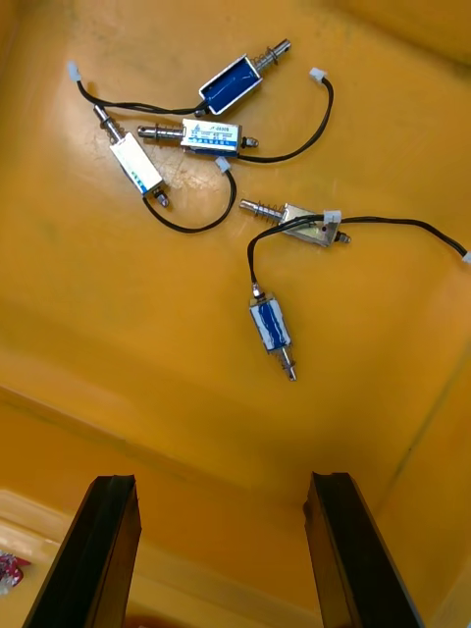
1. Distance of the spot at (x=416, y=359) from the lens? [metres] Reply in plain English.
The spot at (x=416, y=359) has a depth from the camera of 0.225 m.
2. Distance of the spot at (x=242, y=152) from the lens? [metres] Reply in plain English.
The spot at (x=242, y=152) has a depth from the camera of 0.207 m.
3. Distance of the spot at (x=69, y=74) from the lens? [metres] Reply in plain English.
The spot at (x=69, y=74) has a depth from the camera of 0.191 m.
